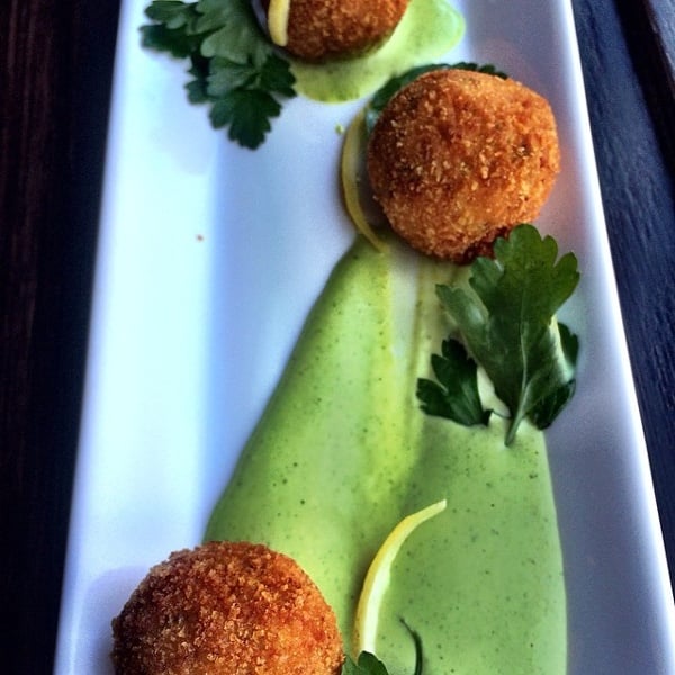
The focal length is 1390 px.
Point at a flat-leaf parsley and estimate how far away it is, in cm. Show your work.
Pixel: (507, 334)
Edge pixels: (480, 422), (537, 231)
Span in the image = sqrt((537 - 480)**2 + (422 - 231)**2) = 199 px
True span ~ 4.3 cm
Distance = focal length * true span / span in the image = 1390 * 4.3 / 199 = 30.0 cm
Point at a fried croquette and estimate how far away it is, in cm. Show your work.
Pixel: (461, 161)
Edge pixels: (389, 222), (540, 96)
Span in the image = sqrt((540 - 389)**2 + (222 - 96)**2) = 197 px
True span ~ 4.3 cm
Distance = focal length * true span / span in the image = 1390 * 4.3 / 197 = 30.3 cm
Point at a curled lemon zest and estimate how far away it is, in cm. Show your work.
Pixel: (384, 576)
Edge pixels: (353, 650), (441, 500)
Span in the image = sqrt((441 - 353)**2 + (650 - 500)**2) = 174 px
True span ~ 3.6 cm
Distance = focal length * true span / span in the image = 1390 * 3.6 / 174 = 28.8 cm
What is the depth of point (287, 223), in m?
0.324
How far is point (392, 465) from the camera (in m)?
0.303
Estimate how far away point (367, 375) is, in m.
0.311
